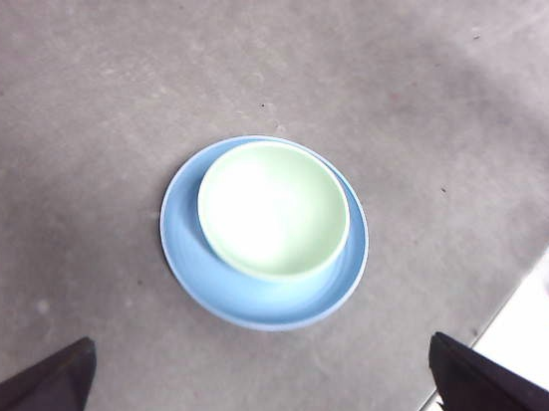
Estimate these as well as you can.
### Lateral offset, tool tip to the bowl at x=273, y=213 (centimetres)? Use a full sentence.
The off-center distance of the bowl at x=273, y=213 from the gripper centerline is 0.8 cm right.

